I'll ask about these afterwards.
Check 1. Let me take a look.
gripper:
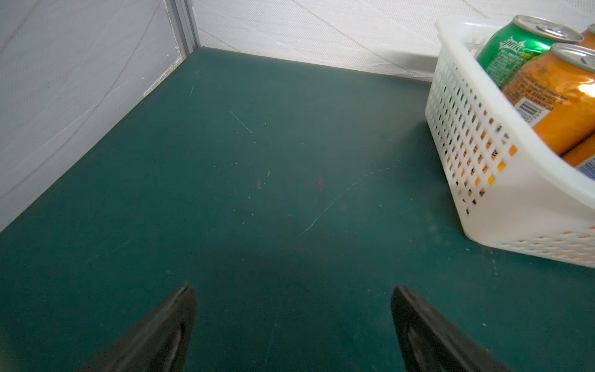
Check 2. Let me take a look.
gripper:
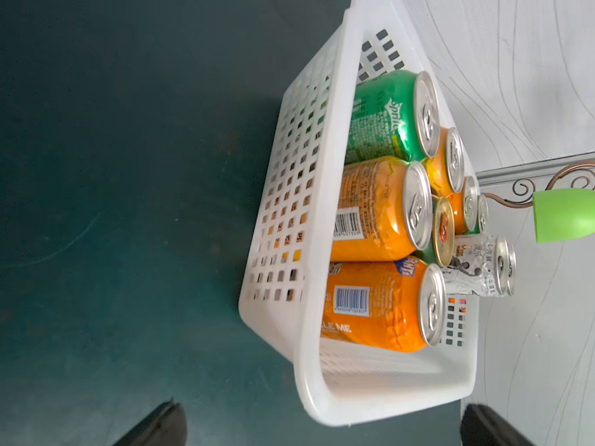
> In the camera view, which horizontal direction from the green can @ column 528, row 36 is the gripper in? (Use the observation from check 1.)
Left.
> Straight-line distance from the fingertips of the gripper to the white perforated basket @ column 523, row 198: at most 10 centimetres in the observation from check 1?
No.
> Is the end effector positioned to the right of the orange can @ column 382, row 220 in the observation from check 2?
No.
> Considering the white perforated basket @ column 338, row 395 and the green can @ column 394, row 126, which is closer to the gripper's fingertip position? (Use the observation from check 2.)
The white perforated basket.
